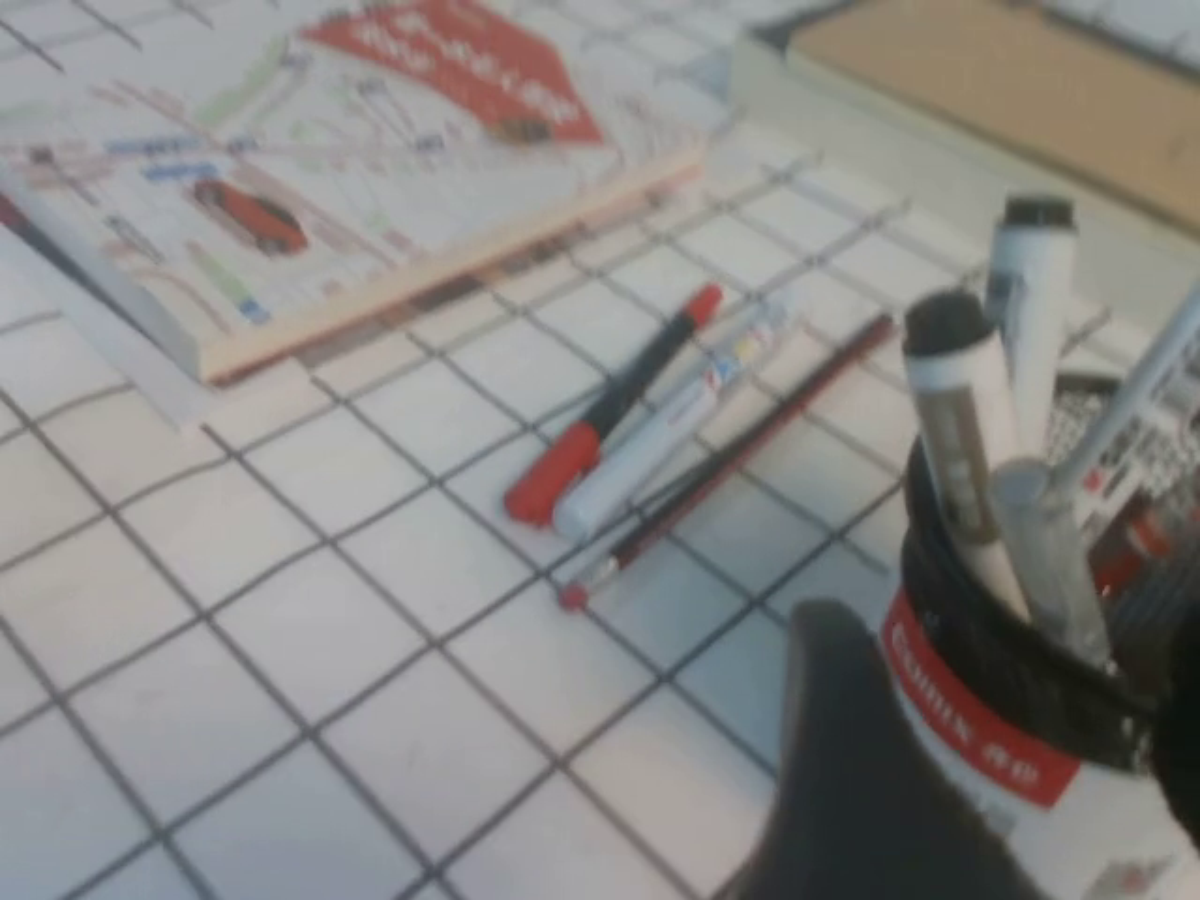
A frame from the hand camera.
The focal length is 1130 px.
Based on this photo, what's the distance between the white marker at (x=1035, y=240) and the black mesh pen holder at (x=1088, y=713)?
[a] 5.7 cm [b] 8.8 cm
[b]

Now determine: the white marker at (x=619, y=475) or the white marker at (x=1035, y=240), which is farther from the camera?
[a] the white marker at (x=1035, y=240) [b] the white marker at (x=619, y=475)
[b]

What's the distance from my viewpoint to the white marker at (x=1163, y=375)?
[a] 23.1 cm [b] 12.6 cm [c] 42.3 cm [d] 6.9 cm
[a]

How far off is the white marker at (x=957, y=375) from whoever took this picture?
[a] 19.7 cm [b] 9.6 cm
[a]

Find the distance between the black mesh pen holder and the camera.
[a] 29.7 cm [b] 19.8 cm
[b]

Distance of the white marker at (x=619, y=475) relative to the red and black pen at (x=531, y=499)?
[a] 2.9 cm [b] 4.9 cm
[a]

